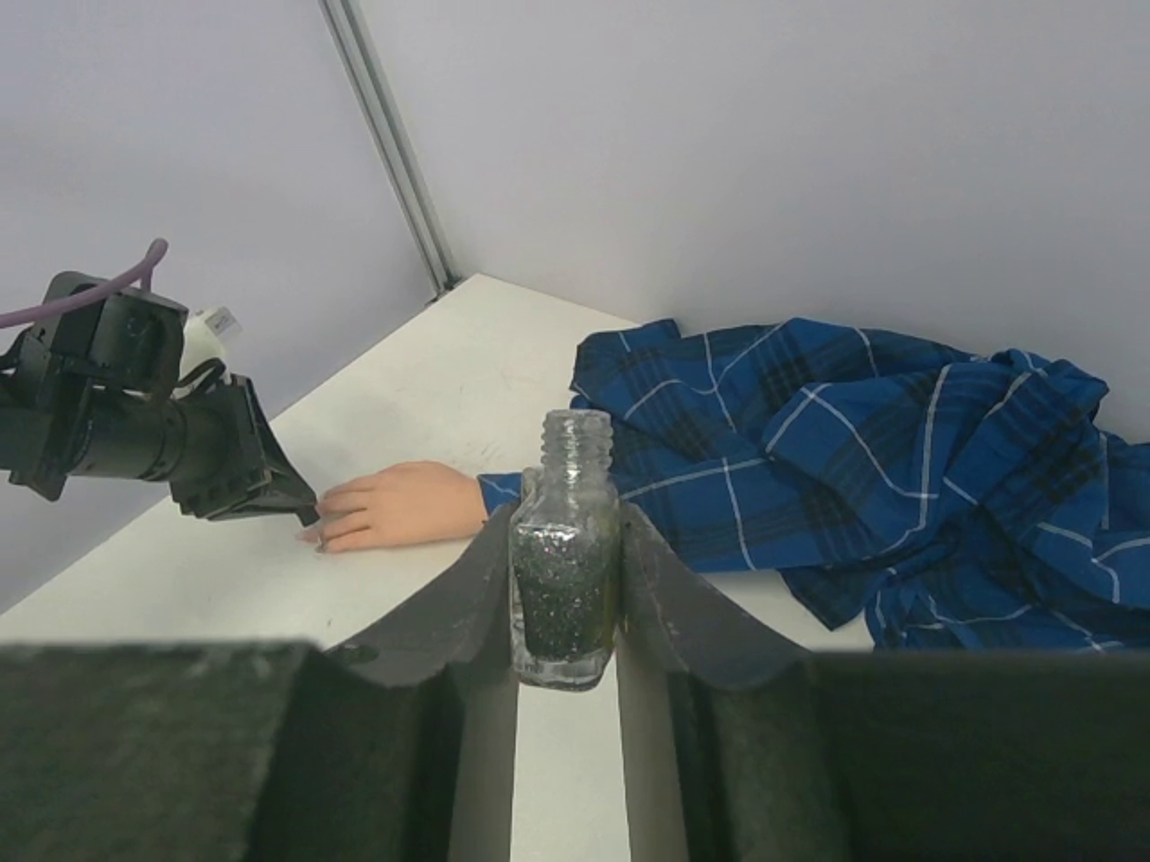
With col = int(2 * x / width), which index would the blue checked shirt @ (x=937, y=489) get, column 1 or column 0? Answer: column 1
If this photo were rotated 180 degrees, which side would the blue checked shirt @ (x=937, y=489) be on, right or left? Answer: left
